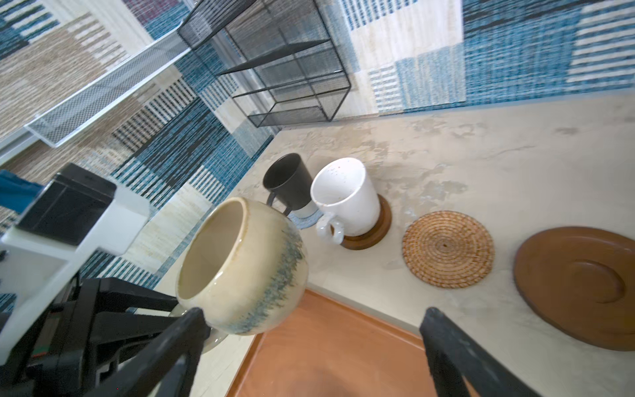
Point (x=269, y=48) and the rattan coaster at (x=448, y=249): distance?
25.4 inches
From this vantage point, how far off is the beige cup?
5.9 inches
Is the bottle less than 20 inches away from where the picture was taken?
I don't see the bottle anywhere in the frame.
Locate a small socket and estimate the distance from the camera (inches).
I don't see a small socket.
